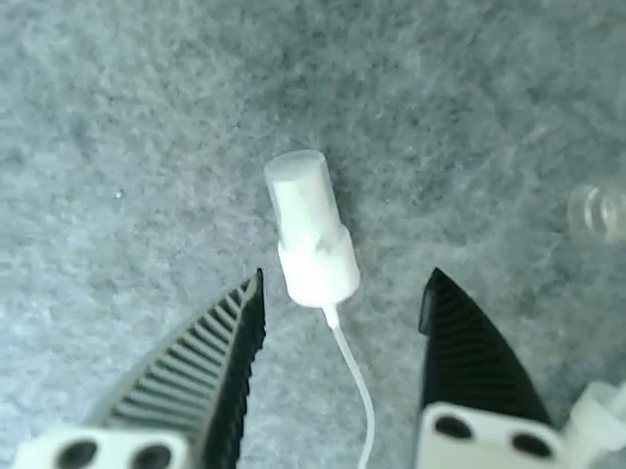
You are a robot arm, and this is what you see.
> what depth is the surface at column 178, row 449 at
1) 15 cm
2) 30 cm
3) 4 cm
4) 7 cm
4
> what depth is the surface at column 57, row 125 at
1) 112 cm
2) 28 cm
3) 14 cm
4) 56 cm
3
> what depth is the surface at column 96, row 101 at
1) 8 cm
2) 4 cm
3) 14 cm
3
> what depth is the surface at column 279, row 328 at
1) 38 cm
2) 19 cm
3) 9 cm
2
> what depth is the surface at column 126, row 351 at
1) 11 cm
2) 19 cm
2
